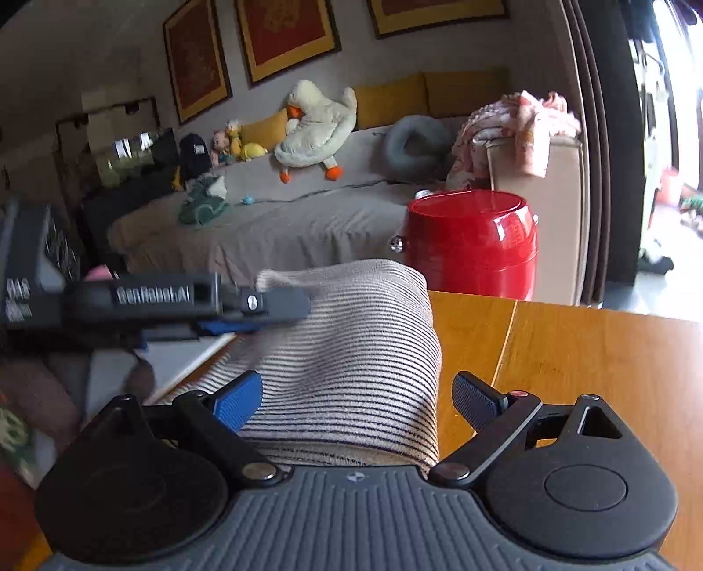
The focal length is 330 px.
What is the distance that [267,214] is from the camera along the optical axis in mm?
1343

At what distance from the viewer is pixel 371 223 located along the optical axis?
927mm

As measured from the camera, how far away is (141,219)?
1875 millimetres

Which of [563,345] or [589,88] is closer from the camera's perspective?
[563,345]

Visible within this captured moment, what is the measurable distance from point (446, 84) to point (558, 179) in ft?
3.10

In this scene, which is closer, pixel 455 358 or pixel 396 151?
pixel 455 358

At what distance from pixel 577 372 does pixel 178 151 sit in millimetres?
2559

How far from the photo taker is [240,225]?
52.27 inches

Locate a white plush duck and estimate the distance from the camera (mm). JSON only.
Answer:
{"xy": [317, 128], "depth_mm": 1465}

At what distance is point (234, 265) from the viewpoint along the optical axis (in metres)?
1.19

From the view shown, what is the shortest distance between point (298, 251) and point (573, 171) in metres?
0.82

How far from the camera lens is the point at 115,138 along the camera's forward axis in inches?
78.34

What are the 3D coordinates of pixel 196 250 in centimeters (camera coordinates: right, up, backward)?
(-67.4, 20.2, -127.3)

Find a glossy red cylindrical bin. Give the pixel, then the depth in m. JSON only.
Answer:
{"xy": [472, 242], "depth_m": 0.482}

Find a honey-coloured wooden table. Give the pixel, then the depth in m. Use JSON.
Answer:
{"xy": [571, 374], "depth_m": 0.197}

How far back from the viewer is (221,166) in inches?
72.37

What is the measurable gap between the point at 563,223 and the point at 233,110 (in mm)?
2016

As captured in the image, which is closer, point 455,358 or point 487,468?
point 487,468

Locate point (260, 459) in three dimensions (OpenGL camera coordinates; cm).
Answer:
(-2.0, -3.3, -6.0)

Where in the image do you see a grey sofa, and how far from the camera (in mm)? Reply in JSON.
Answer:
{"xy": [273, 224], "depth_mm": 1169}

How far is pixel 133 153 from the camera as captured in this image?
2135 millimetres
